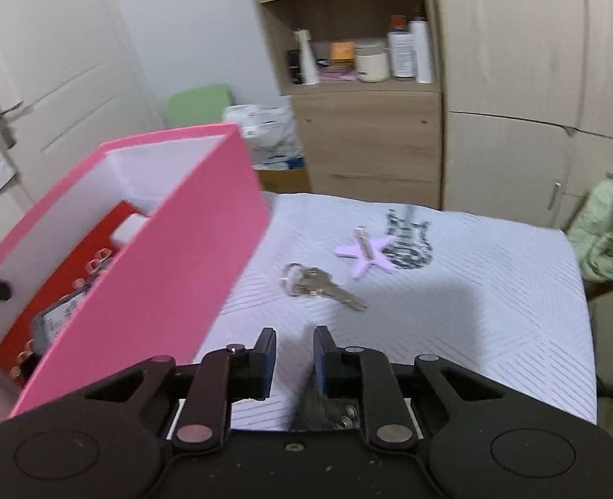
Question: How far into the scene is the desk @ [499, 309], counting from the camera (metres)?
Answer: ~0.225 m

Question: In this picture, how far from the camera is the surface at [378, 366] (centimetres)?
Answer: ~8.6 cm

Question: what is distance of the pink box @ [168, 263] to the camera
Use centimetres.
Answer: ~20.4 cm

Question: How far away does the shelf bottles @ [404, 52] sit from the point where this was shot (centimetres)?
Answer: ~81.4 cm

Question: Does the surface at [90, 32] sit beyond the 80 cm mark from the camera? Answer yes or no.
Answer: yes

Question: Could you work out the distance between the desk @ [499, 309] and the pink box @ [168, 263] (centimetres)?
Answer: ~23.8 cm

